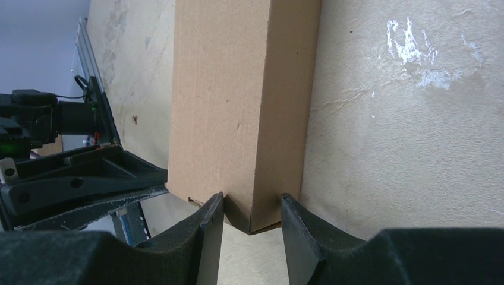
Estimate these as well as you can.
Q: how far r the fingers from the box near (245, 47)
A rough figure will do.
A: Something like 8 cm.
